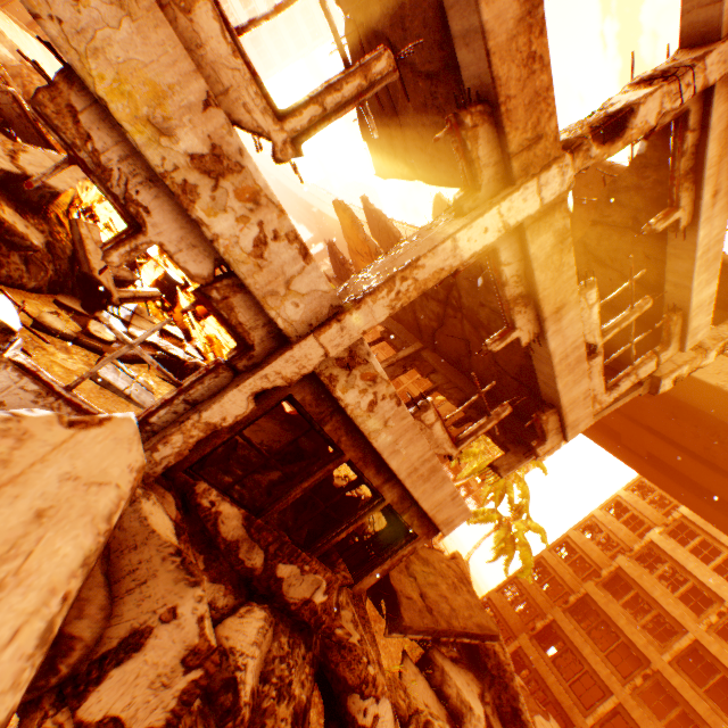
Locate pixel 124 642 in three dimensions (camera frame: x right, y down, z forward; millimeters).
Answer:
(-1729, 2009, 2629)

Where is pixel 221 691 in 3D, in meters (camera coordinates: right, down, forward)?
(-1.37, 3.13, 3.48)

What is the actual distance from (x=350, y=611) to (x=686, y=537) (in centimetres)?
3548

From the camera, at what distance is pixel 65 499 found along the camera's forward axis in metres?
2.31

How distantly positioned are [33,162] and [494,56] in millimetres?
7321

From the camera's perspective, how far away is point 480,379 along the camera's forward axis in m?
9.14

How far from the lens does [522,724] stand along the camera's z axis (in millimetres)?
9383

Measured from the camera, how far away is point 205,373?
12.5ft

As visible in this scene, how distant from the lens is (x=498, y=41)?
3.29 meters

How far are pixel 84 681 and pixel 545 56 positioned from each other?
254 inches

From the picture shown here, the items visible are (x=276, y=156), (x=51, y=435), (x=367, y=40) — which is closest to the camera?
(x=51, y=435)

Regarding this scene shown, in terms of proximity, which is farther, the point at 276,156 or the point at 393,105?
the point at 393,105

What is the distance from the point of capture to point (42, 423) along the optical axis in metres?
2.34

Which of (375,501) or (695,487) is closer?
(375,501)

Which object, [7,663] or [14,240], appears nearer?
[7,663]

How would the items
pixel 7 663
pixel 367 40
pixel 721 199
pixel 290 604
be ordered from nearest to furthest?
pixel 7 663 < pixel 290 604 < pixel 367 40 < pixel 721 199

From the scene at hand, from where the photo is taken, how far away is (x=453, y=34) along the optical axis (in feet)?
11.4

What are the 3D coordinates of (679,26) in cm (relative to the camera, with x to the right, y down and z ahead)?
(382, -408, 441)

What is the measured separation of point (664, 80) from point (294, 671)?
800 centimetres

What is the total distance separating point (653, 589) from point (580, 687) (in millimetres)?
16820

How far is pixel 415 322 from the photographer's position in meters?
11.5

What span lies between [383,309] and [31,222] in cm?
615

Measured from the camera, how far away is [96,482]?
2480 mm
